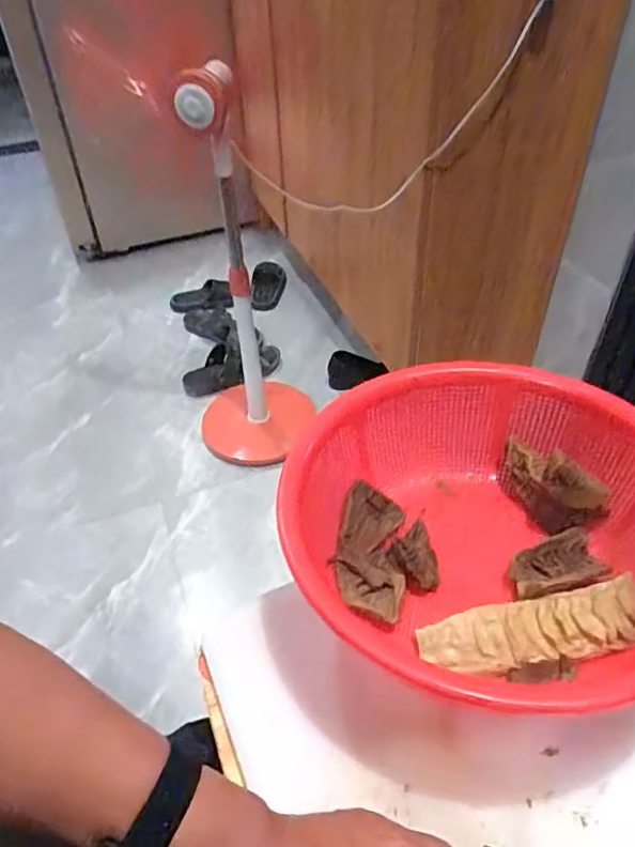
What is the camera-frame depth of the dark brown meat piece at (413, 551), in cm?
52.0
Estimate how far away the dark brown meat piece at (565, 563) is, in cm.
49.7
